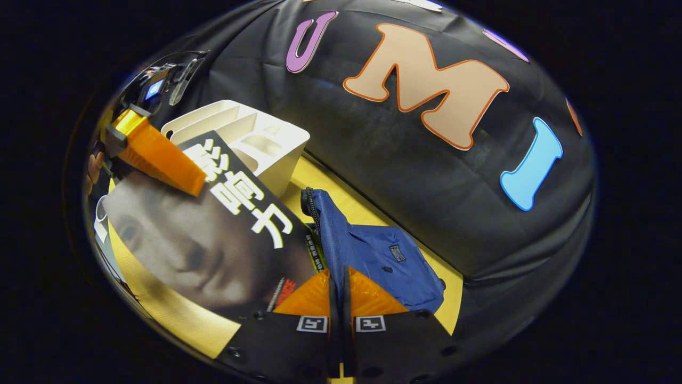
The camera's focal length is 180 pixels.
[INFO] the surface at (447,215) → the blue schoolbag located at (378,256) length (inches): 10.7
[INFO] estimated 3D distance, the surface at (283,308) to the surface at (327,275) (inches): 2.1
[INFO] viewer distance to the surface at (297,104) (inches): 19.4
